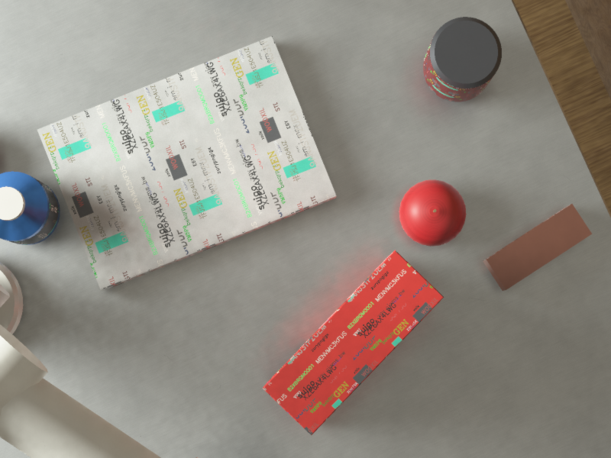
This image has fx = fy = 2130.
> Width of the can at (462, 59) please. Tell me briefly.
Side to side, the width of the can at (462, 59) is about 6 cm.
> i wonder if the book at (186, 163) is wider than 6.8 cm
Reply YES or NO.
YES
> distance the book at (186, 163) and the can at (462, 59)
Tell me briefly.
The 3D distance between the book at (186, 163) and the can at (462, 59) comes to 29 cm.
